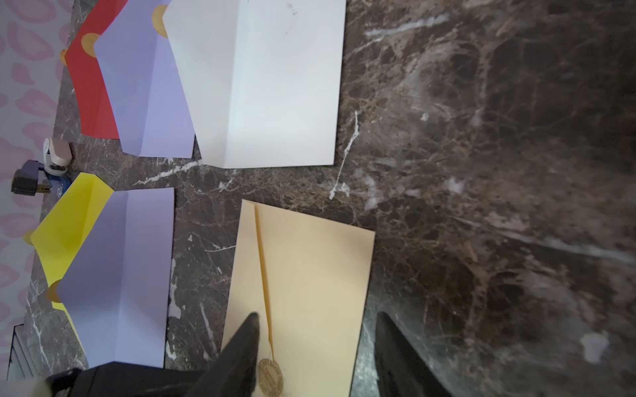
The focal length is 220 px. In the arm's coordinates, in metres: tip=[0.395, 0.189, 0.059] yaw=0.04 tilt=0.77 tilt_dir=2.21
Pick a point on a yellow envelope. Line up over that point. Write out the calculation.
Yellow envelope: pixel (301, 270)
Where the gripper would land: (353, 299)
Offset right in the image ≈ -0.037 m
Offset up in the image ≈ 0.012 m
Image right, in the arm's axes = (cos(yaw), sin(yaw)) = (cos(0.04), sin(0.04)) = (0.999, 0.040)
Image up, in the arm's axes = (-sin(yaw), cos(yaw)) = (-0.040, 0.999)
Move = offset right · image right + offset up · image up = -0.037 · (0.999, 0.040) + 0.012 · (-0.040, 0.999) = (-0.037, 0.011) m
Target = tip + move = (0.395, 0.189) + (-0.037, 0.011) = (0.358, 0.200) m
Length of the move = √((-0.037)² + 0.011²) = 0.039 m
Already lined up (within 0.02 m)? 0.039 ≥ 0.02, so no
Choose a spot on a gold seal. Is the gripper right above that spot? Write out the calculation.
Gold seal: pixel (270, 375)
Where the gripper would land: (353, 299)
Offset right in the image ≈ -0.063 m
Offset up in the image ≈ -0.058 m
Image right, in the arm's axes = (cos(yaw), sin(yaw)) = (cos(0.04), sin(0.04)) = (0.999, 0.040)
Image up, in the arm's axes = (-sin(yaw), cos(yaw)) = (-0.040, 0.999)
Move = offset right · image right + offset up · image up = -0.063 · (0.999, 0.040) + (-0.058) · (-0.040, 0.999) = (-0.061, -0.060) m
Target = tip + move = (0.395, 0.189) + (-0.061, -0.060) = (0.334, 0.129) m
Length of the move = √((-0.061)² + (-0.060)²) = 0.086 m
Lined up (within 0.02 m)? 0.086 ≥ 0.02, so no
